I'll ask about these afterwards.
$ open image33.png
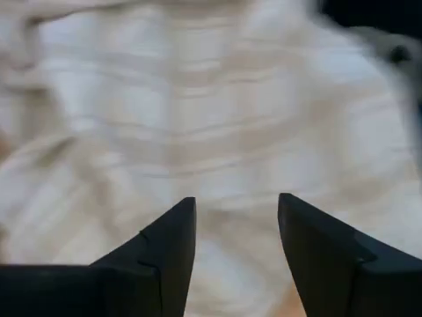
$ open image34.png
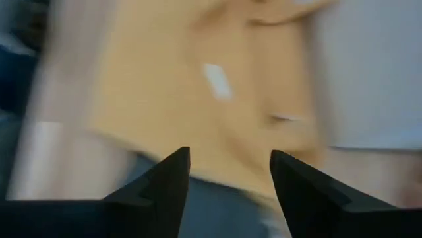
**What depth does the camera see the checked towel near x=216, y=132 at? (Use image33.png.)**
281 millimetres

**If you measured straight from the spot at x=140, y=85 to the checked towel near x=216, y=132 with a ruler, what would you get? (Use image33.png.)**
92 millimetres

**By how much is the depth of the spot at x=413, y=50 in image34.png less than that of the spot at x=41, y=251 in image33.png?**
46 millimetres

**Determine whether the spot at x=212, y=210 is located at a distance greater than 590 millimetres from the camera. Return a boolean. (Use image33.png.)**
false

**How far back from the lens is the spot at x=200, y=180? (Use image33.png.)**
270 millimetres

